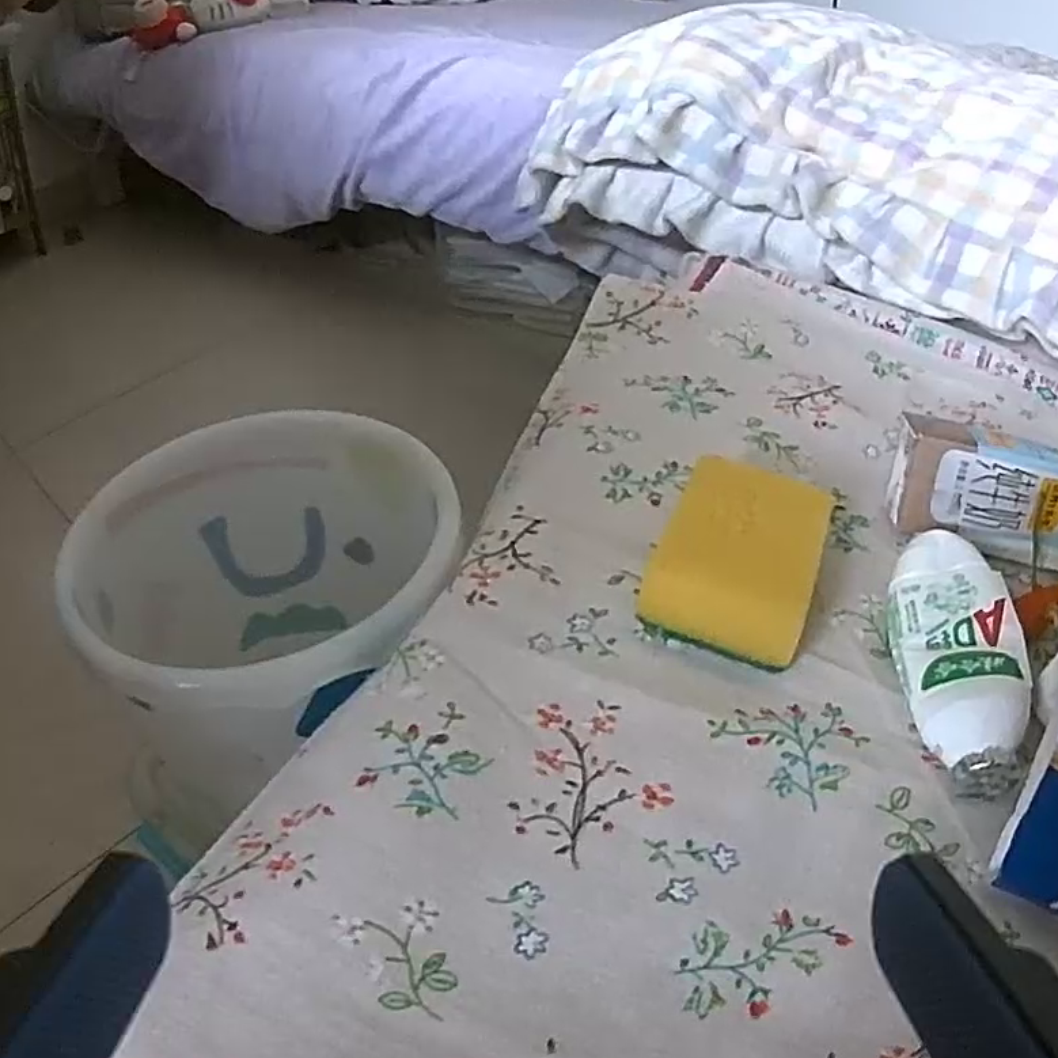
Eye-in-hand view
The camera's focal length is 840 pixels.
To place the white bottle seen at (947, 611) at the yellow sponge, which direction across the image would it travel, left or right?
left
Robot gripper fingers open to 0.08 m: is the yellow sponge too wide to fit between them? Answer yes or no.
no
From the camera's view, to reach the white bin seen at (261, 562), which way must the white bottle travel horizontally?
left
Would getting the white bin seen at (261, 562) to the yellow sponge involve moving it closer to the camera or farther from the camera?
closer
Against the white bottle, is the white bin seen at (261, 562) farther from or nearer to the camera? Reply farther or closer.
farther
